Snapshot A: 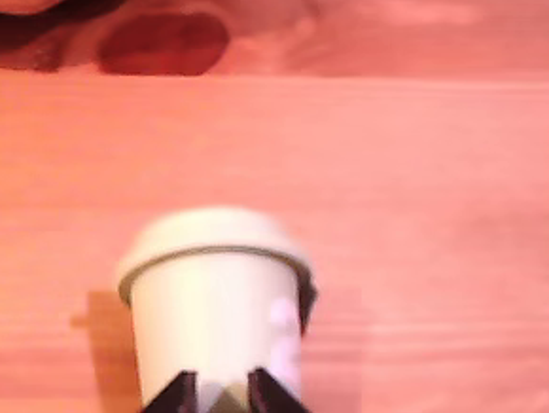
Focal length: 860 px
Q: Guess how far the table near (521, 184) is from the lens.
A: Roughly 0.212m.
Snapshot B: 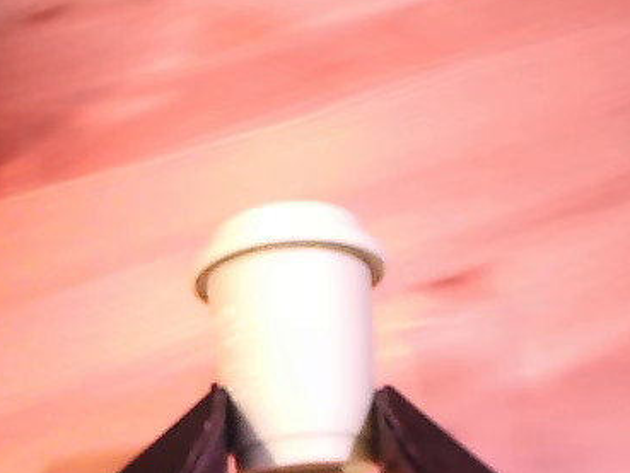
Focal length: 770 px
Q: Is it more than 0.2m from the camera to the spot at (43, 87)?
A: Yes.
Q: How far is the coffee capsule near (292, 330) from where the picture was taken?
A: It's 0.118m away.
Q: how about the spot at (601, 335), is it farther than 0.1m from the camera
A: Yes.
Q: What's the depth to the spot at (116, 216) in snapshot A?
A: It's roughly 0.189m from the lens.
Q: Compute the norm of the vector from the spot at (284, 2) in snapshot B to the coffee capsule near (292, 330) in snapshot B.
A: Straight line: 0.275m.
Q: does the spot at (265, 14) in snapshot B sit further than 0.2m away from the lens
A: Yes.
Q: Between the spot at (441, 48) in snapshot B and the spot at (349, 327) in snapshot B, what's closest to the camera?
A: That would be the spot at (349, 327) in snapshot B.
